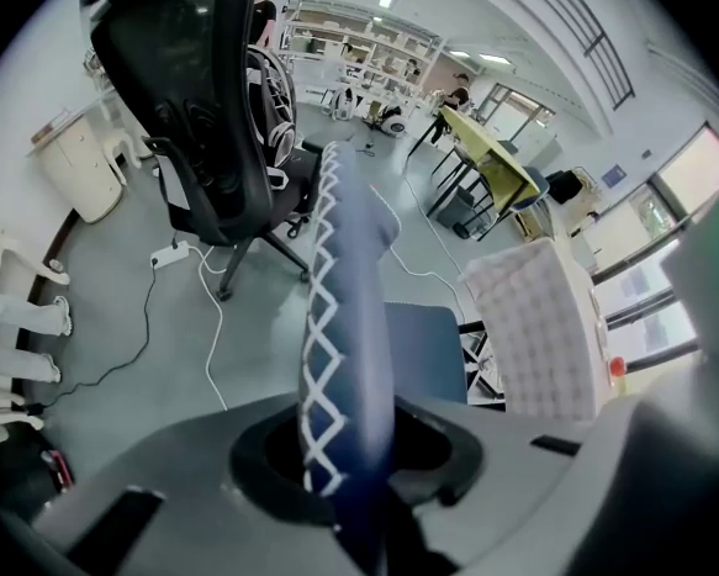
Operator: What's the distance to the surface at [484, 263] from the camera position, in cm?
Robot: 62.7
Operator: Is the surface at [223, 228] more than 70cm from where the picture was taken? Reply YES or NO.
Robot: NO.
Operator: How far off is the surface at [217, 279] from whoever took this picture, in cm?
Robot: 75.7
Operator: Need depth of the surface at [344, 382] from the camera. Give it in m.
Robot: 0.063
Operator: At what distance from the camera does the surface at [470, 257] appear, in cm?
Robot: 146.3
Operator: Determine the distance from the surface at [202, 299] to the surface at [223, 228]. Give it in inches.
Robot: 19.4
